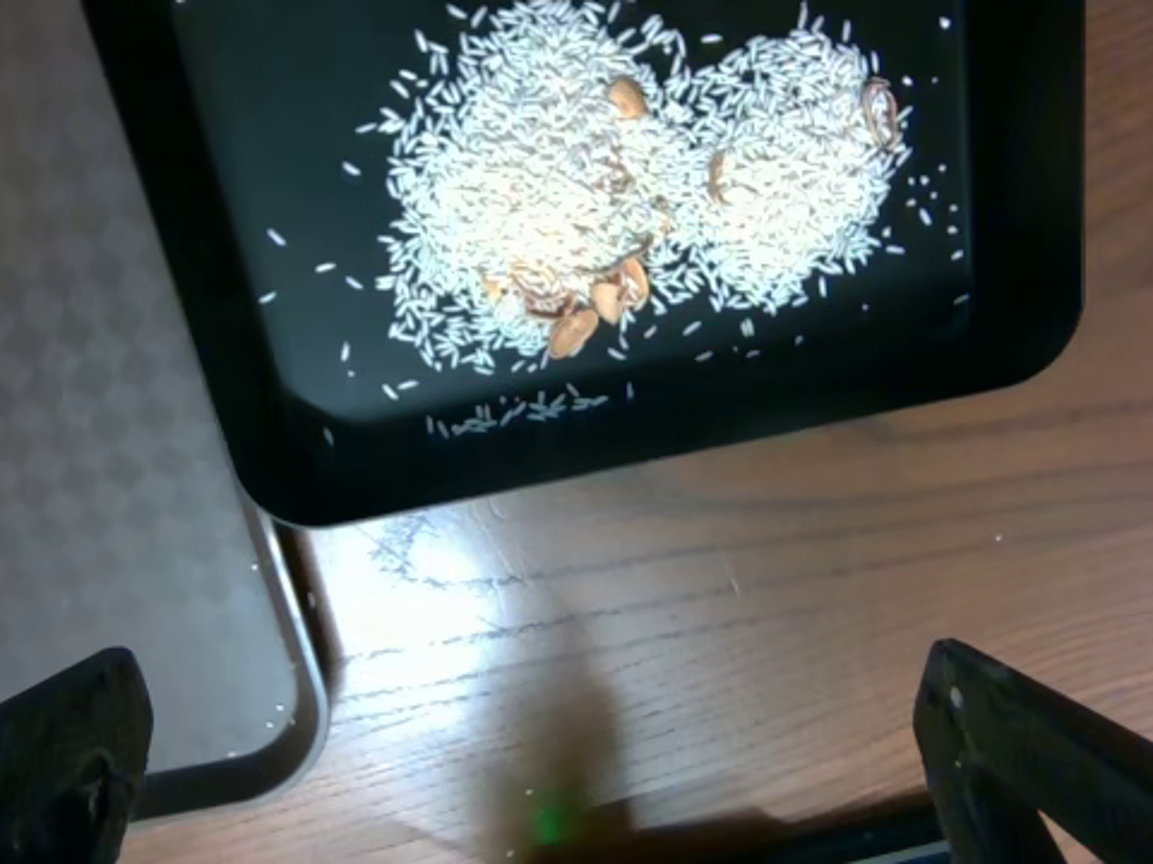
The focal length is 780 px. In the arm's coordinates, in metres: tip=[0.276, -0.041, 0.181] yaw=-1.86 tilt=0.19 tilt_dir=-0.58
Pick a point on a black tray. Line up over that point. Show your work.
Black tray: at (248, 80)
Where the gripper would land: (490, 394)
Offset right in the image ≈ -0.077 m
Offset up in the image ≈ 0.104 m
Image right, in the arm's axes = (cos(yaw), sin(yaw)) = (cos(-1.86), sin(-1.86)) = (-0.285, -0.958)
Image up, in the arm's axes = (-sin(yaw), cos(yaw)) = (0.958, -0.285)
Move = offset right × image right + offset up × image up = -0.077 × (-0.285, -0.958) + 0.104 × (0.958, -0.285) = (0.122, 0.044) m
New position = tip + move = (0.276, -0.041) + (0.122, 0.044) = (0.398, 0.003) m
Length of the move = √(0.122² + 0.044²) = 0.130 m
Lined up to begin with (within 0.02 m)? 0.130 ≥ 0.02, so no
